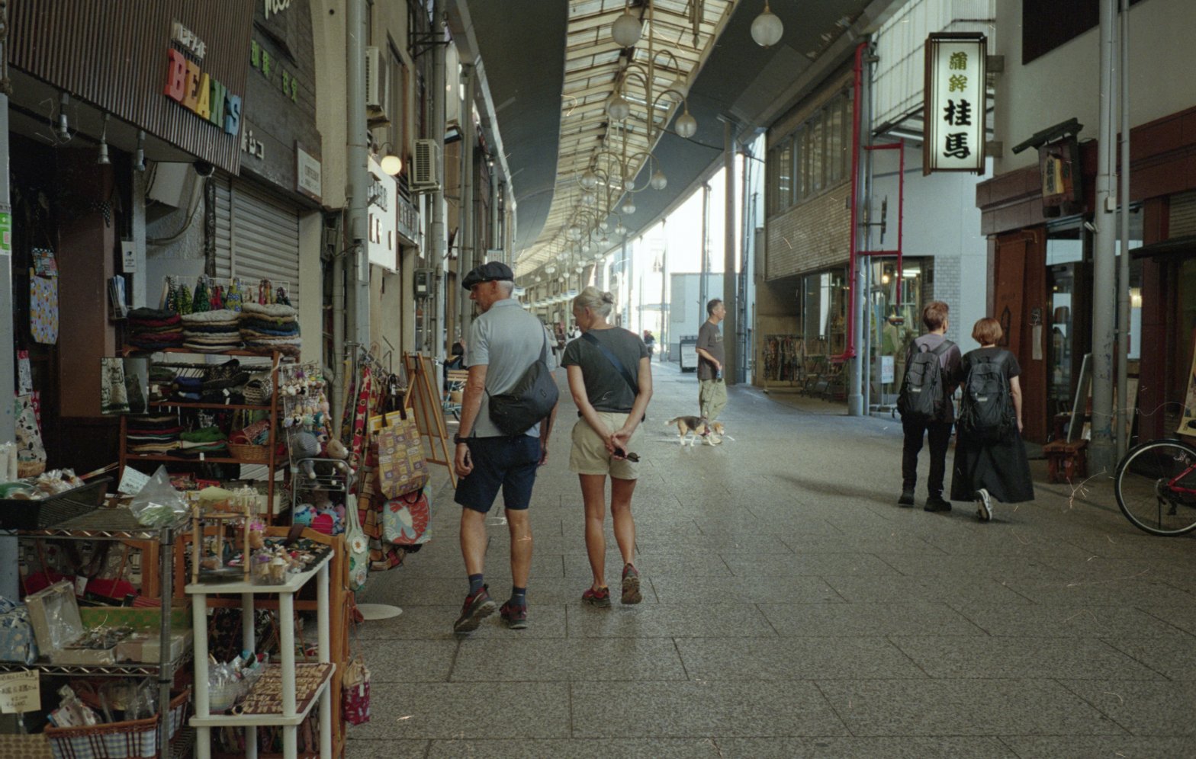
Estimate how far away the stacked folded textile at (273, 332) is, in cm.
559.8
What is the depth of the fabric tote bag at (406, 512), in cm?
543.0
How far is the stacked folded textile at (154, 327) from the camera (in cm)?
556.2
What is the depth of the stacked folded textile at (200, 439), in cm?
569.9
